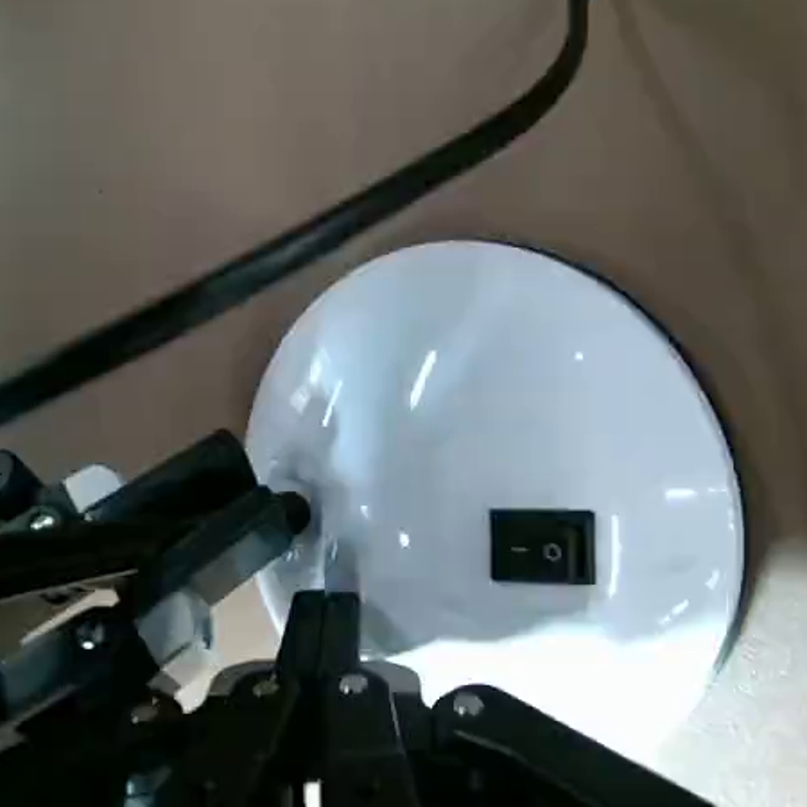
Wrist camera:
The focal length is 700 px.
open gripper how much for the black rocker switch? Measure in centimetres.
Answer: about 2.4 cm
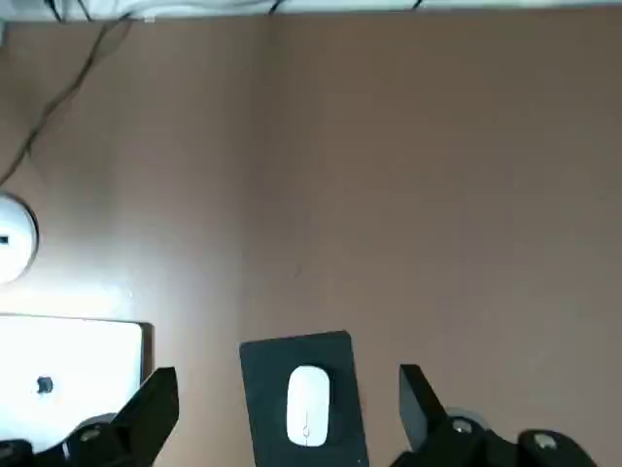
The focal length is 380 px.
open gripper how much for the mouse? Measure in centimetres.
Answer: about 5.8 cm
